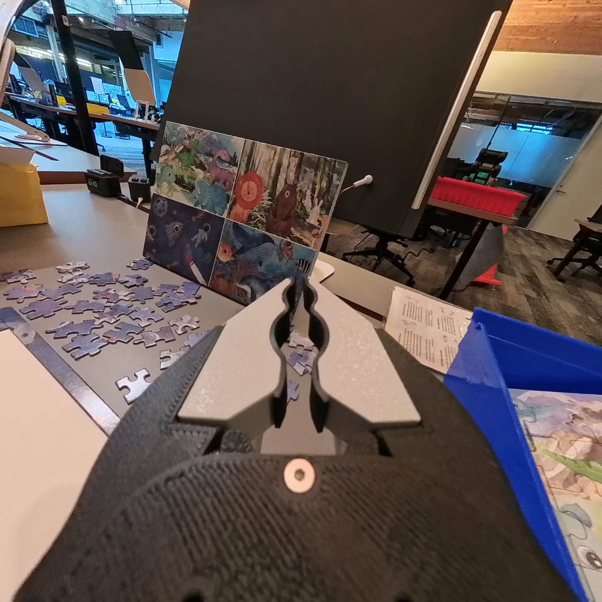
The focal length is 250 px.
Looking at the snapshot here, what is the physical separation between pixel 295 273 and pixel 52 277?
342mm

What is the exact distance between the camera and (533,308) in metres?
2.293

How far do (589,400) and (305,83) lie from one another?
0.491m

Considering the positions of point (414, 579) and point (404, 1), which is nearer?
point (414, 579)

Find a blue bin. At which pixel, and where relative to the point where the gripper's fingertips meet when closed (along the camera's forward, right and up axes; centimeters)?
(521, 374), offset (13.3, 24.9, -9.8)

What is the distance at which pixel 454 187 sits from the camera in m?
1.343

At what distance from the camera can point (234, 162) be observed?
35.9 centimetres

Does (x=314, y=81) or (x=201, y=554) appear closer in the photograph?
(x=201, y=554)

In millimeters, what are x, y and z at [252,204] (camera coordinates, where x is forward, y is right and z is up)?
(356, -68, 136)

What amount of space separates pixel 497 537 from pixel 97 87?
729.9cm

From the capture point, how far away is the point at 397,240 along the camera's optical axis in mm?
2152

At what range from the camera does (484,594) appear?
0.122 ft

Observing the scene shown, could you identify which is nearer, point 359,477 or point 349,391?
point 359,477

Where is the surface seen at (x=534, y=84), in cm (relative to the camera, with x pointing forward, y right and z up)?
(429.4, 396.3, 367.5)

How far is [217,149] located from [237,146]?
3.6 centimetres

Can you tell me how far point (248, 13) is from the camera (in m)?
0.368

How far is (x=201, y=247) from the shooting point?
395mm

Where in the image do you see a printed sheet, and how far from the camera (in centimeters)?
[423,332], 40.1 centimeters

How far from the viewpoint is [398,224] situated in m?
0.321
